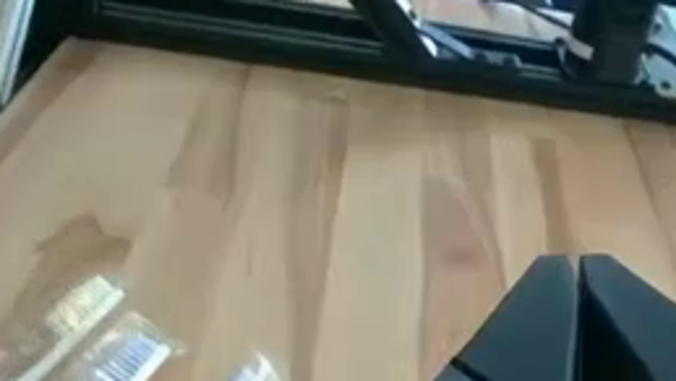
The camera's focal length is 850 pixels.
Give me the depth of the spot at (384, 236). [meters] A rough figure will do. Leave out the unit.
0.44
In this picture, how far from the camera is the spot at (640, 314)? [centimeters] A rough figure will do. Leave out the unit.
8
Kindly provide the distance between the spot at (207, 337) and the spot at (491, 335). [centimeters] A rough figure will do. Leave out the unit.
30
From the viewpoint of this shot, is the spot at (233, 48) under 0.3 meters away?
no
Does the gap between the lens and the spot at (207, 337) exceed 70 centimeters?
no
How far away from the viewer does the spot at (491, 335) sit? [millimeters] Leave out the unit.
80
